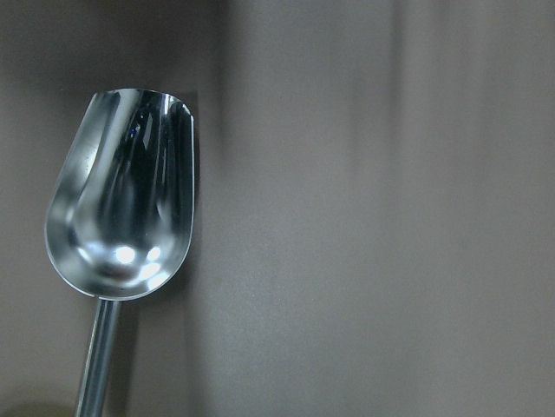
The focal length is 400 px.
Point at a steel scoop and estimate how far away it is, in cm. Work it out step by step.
Pixel: (121, 200)
Edge pixels: (45, 242), (180, 264)
Apparent span = sqrt((180 - 45)**2 + (264 - 242)**2) = 137 px
Real span ~ 9.1 cm
Depth = focal length * real span / apparent span = 400 * 9.1 / 137 = 26.6 cm
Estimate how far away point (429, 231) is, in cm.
32.5
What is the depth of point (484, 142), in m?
0.314
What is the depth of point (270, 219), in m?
0.317
